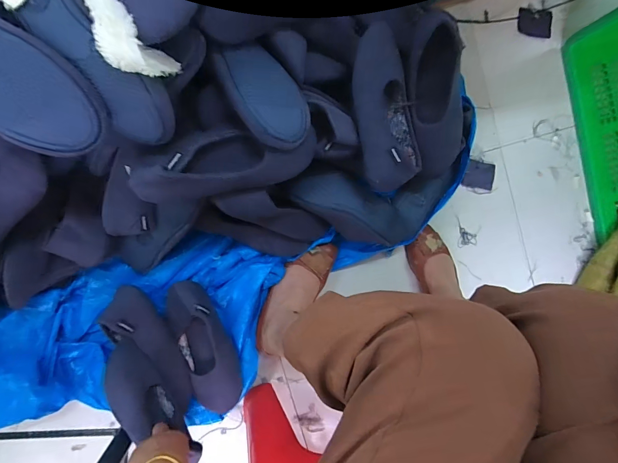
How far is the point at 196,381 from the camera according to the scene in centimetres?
61.8

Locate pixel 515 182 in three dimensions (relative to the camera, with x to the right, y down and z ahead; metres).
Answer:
(0.475, -0.113, 0.755)

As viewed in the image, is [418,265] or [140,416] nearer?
[140,416]

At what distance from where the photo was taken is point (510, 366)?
0.271 m

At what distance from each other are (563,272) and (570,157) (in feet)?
0.910

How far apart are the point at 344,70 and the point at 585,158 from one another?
2.111 feet

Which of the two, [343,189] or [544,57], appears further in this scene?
[544,57]

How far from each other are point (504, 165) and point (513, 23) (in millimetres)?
315

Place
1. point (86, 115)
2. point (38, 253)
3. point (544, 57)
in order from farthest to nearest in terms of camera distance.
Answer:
1. point (544, 57)
2. point (38, 253)
3. point (86, 115)

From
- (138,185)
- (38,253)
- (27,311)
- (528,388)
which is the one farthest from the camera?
(27,311)

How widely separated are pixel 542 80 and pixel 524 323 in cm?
72.6

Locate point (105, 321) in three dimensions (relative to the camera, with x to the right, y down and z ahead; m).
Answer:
(-0.339, 0.150, 0.550)

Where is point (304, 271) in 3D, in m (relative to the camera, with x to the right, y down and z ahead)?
(-0.009, 0.077, 0.631)

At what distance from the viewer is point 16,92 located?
328 mm

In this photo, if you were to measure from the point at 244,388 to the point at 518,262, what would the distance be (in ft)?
2.208

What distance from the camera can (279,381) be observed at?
0.686 m

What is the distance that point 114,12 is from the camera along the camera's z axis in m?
0.314

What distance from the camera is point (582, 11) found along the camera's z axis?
0.721m

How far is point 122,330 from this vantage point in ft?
1.813

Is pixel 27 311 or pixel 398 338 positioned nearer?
pixel 398 338

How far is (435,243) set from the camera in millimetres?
691

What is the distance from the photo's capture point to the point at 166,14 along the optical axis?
0.332m

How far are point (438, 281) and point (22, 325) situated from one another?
30.38 inches
